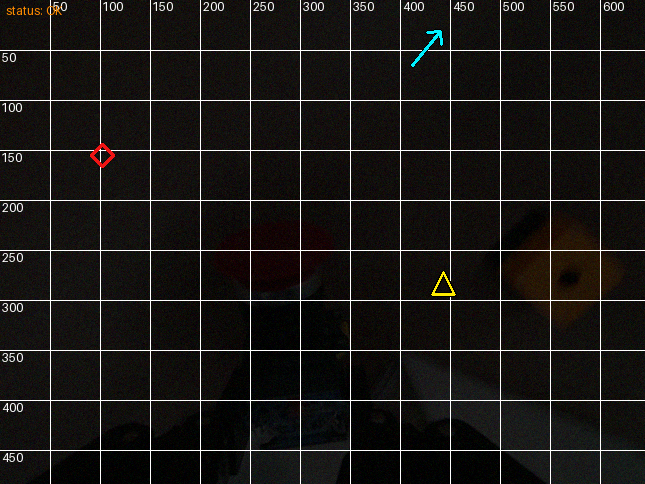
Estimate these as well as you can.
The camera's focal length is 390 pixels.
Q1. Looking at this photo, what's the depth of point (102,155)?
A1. 0.353 m

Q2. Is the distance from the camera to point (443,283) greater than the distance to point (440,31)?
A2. yes

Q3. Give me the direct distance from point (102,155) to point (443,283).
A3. 0.357 m

